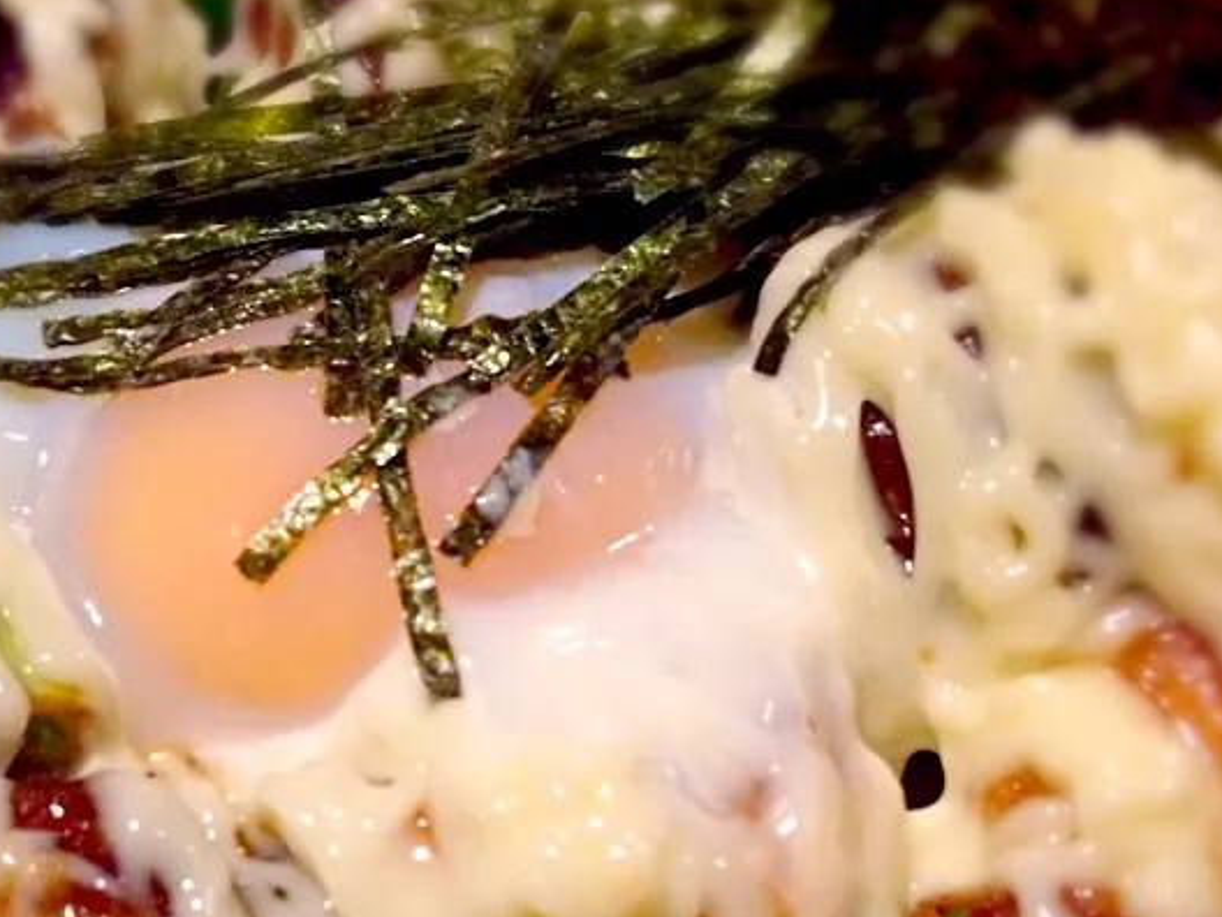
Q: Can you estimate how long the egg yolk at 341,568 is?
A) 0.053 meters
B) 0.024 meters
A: A) 0.053 meters
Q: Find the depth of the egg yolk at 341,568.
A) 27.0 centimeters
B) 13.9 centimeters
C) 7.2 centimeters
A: A) 27.0 centimeters
